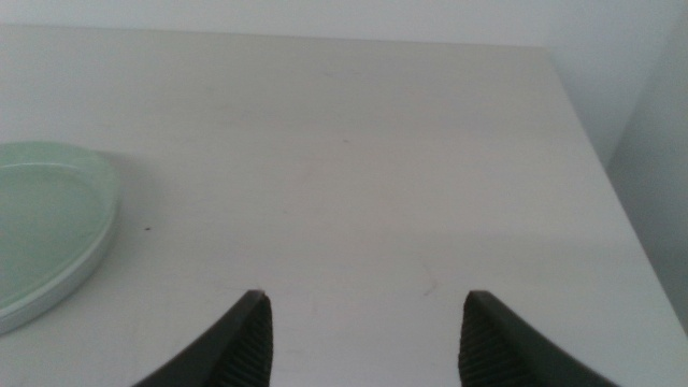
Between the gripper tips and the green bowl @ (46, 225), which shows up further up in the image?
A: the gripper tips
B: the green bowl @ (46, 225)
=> B: the green bowl @ (46, 225)
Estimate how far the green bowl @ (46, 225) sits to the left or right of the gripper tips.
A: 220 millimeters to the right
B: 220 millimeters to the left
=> B: 220 millimeters to the left
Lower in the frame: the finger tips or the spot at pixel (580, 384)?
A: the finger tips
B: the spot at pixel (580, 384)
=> B: the spot at pixel (580, 384)
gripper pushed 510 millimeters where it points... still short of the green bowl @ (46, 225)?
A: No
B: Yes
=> A: No
